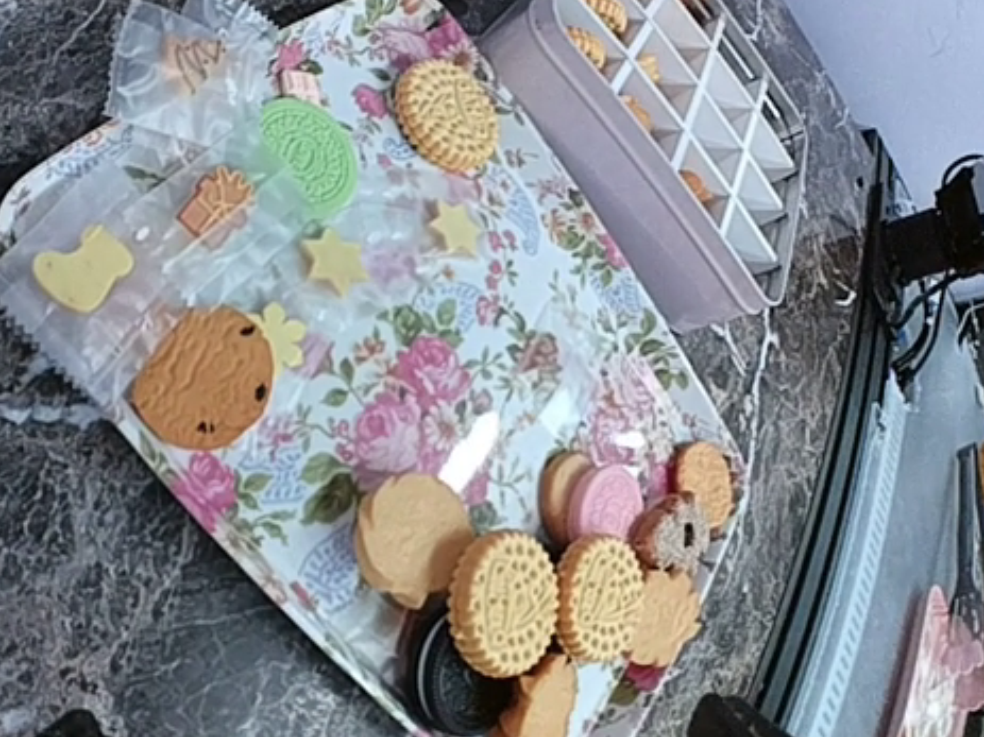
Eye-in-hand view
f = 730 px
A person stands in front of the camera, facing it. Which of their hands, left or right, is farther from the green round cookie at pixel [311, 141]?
Left
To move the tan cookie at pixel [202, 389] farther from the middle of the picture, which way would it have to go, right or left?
Left
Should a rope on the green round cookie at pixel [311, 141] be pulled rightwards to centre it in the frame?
Yes
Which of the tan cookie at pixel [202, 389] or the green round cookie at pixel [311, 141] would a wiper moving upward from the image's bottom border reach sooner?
The tan cookie
